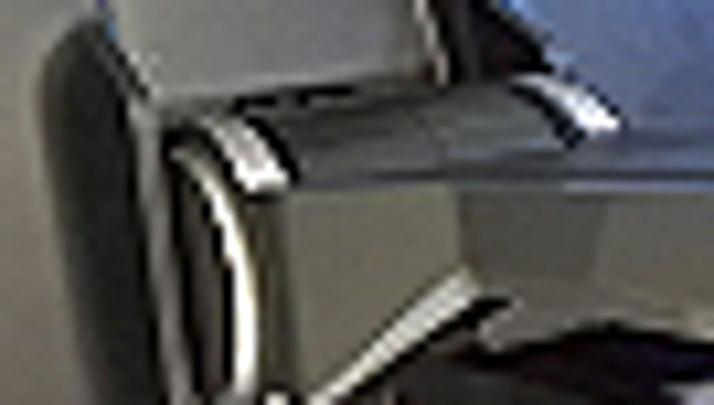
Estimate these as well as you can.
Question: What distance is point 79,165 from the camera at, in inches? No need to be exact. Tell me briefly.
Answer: Relative to the camera, point 79,165 sits at a depth of 16 inches.

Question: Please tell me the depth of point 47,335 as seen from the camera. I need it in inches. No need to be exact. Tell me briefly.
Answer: Point 47,335 sits 15 inches from the camera.

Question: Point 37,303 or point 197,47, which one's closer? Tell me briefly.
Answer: Between point 197,47 and point 37,303, the one that comes first in depth is point 37,303.

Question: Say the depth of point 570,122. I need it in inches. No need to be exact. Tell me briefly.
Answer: Point 570,122 appears at a camera distance of 17 inches.

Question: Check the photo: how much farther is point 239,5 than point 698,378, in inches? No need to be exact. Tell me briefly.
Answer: The depth of point 239,5 exceeds that of point 698,378 by 6 inches.

